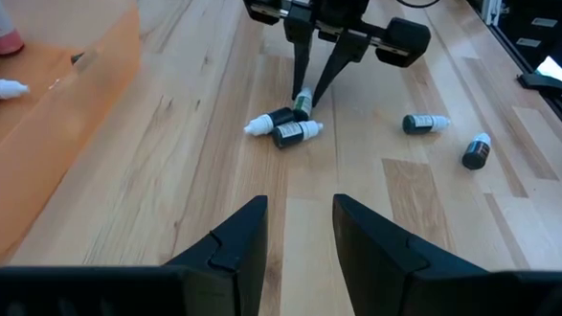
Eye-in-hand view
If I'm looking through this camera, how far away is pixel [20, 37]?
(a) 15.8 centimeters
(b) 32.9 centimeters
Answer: (b)
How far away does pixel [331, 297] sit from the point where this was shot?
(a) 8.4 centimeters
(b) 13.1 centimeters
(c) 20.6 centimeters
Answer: (c)
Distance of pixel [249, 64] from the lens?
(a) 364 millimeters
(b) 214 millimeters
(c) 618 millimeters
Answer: (a)
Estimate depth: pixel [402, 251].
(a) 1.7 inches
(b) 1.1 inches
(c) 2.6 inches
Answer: (c)
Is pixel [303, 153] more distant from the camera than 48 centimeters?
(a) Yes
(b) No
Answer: (b)
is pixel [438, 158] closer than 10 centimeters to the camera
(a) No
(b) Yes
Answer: (a)
